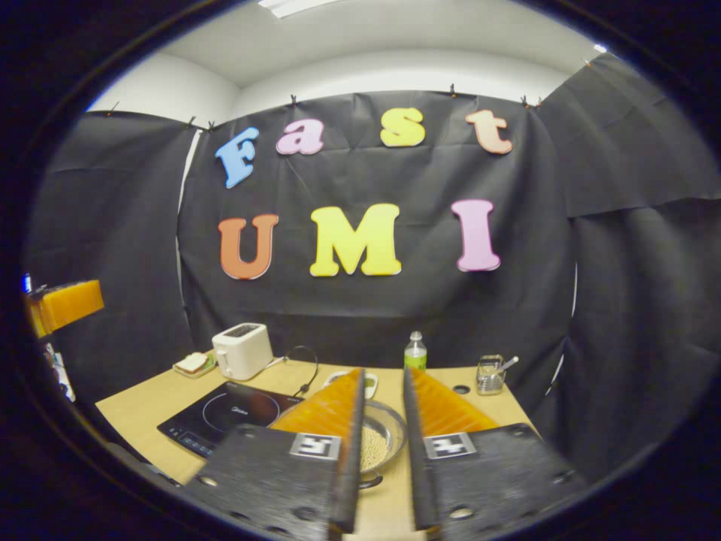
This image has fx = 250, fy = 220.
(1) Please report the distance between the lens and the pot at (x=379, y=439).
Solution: 39.9 cm.
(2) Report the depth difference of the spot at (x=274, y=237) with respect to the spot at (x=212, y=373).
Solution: 32.9 cm.
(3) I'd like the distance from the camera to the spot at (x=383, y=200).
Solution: 92.3 cm.
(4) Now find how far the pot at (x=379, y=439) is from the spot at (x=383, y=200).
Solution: 90.0 cm.
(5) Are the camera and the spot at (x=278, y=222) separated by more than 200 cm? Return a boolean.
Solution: False
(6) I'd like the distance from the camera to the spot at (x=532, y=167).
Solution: 76.1 cm.
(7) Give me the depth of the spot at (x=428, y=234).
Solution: 87.4 cm.
